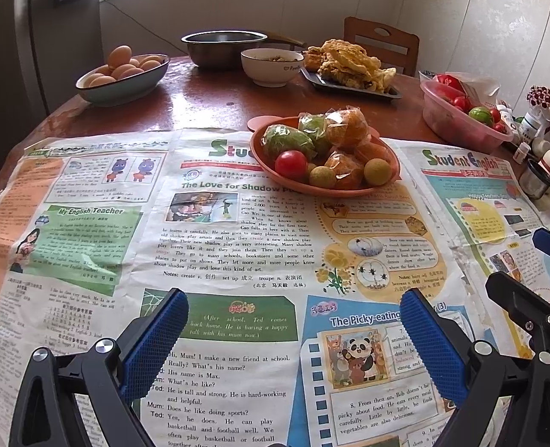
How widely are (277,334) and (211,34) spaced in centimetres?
64.1

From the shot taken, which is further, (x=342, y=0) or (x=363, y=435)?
(x=342, y=0)

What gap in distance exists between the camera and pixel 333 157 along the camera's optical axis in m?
0.232

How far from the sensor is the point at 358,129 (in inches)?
8.76

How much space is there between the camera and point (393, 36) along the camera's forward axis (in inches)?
36.11

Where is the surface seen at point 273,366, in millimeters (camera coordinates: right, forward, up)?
(-2, 140, -85)

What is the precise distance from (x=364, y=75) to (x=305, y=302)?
46.1cm

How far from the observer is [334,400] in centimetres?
12.8

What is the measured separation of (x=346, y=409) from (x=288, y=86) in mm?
474

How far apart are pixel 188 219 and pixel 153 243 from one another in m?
0.036

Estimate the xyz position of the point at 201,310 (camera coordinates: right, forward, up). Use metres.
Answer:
(-0.048, 0.160, -0.056)

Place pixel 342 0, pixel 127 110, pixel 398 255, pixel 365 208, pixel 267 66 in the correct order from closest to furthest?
pixel 398 255
pixel 365 208
pixel 127 110
pixel 267 66
pixel 342 0

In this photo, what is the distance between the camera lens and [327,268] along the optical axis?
0.190 metres

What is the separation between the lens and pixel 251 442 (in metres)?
0.108

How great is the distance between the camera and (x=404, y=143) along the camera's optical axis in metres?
0.325

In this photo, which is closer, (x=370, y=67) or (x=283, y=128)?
(x=283, y=128)

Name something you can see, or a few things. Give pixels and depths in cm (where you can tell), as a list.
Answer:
- red tomato [290, 164]: 21.1 cm
- orange plate [391, 152]
- newspaper [224, 247]: 19.3 cm

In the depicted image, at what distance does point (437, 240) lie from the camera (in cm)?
21.7
